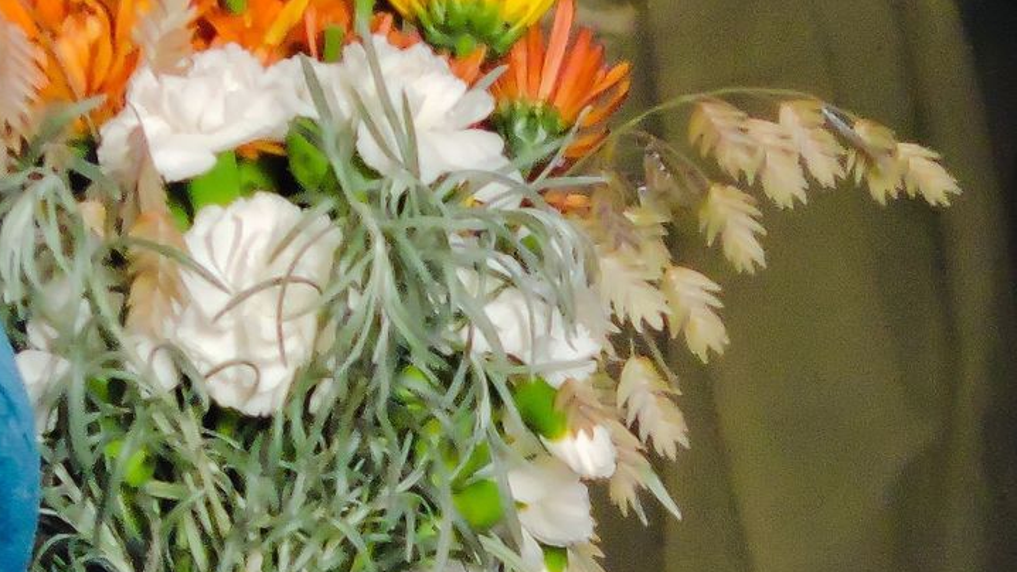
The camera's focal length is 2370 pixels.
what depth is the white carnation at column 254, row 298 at The depth is 653 millimetres.
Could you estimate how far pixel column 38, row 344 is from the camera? Roughly 655 millimetres from the viewpoint.
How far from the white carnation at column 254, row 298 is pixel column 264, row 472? About 54 millimetres.
